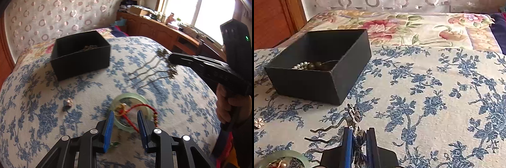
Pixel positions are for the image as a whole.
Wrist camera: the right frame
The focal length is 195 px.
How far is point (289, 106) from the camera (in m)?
0.28
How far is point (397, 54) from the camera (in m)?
0.34
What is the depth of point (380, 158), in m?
0.09
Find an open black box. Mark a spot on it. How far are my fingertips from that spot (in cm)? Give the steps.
Where the fingertips would meet: at (360, 139), depth ~ 12.9 cm
Open black box: at (322, 75), depth ~ 23.6 cm
Ahead = object depth - fingertip depth = 23.6 - 12.9 = 10.7 cm
Right of the fingertips ~ -4.6 cm
Down from the fingertips ~ -4.9 cm
Total distance = sqrt(ahead**2 + right**2 + down**2) = sqrt(10.7**2 + (-4.6)**2 + (-4.9)**2) = 12.6 cm
